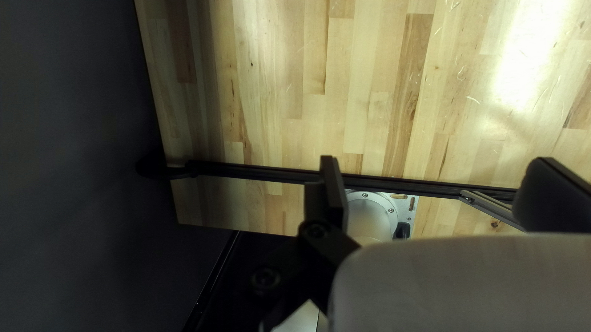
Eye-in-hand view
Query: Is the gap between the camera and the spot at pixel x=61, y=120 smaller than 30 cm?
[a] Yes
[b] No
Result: [b]
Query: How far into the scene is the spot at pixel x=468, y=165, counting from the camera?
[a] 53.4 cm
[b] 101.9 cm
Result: [a]
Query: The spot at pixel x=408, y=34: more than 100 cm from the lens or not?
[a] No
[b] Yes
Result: [a]
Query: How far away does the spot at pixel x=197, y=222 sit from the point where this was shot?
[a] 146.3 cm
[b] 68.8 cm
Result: [b]
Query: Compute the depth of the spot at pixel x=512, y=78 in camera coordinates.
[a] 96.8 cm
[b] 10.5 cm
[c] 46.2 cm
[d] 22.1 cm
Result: [c]
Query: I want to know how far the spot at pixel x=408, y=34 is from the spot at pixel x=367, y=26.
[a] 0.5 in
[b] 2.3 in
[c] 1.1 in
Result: [b]
